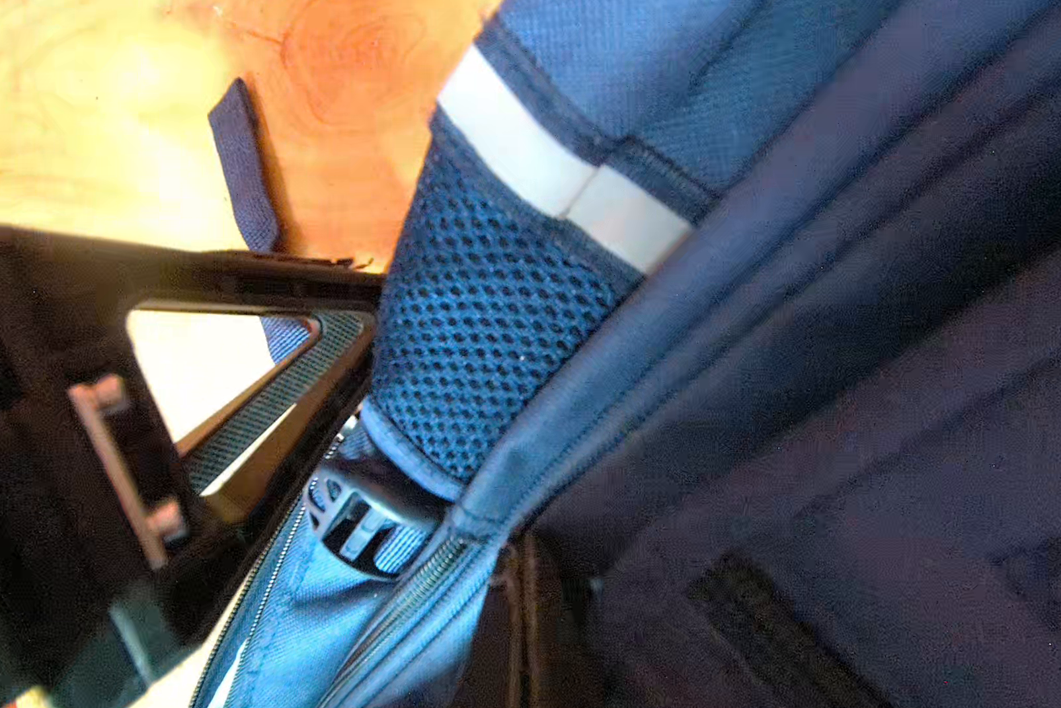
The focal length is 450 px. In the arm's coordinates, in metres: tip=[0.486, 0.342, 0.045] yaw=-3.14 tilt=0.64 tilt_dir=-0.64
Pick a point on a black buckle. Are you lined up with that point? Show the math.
Black buckle: pixel (370, 511)
Going straight down, the gripper lands at: (569, 507)
Gap right in the image ≈ -0.036 m
Gap up in the image ≈ 0.004 m
Image right, in the arm's axes = (cos(yaw), sin(yaw)) = (cos(-3.14), sin(-3.14)) = (-1.000, -0.002)
Image up, in the arm's axes = (-sin(yaw), cos(yaw)) = (0.002, -1.000)
Move = gap right · image right + gap up · image up = -0.036 · (-1.000, -0.002) + 0.004 · (0.002, -1.000) = (0.036, -0.004) m
New position = tip + move = (0.486, 0.342) + (0.036, -0.004) = (0.522, 0.338) m
Distance to move = √(0.036² + (-0.004)²) = 0.036 m
Lined up (within 0.02 m)? 0.036 ≥ 0.02, so no
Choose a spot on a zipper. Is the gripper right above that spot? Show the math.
Zipper: pixel (428, 577)
Going straight down, the gripper lands at: (569, 507)
Gap right in the image ≈ -0.024 m
Gap up in the image ≈ -0.010 m
Image right, in the arm's axes = (cos(yaw), sin(yaw)) = (cos(-3.14), sin(-3.14)) = (-1.000, -0.002)
Image up, in the arm's axes = (-sin(yaw), cos(yaw)) = (0.002, -1.000)
Move = gap right · image right + gap up · image up = -0.024 · (-1.000, -0.002) + (-0.010) · (0.002, -1.000) = (0.024, 0.010) m
New position = tip + move = (0.486, 0.342) + (0.024, 0.010) = (0.510, 0.352) m
Distance to move = √(0.024² + 0.010²) = 0.026 m
Lined up (within 0.02 m)? 0.026 ≥ 0.02, so no
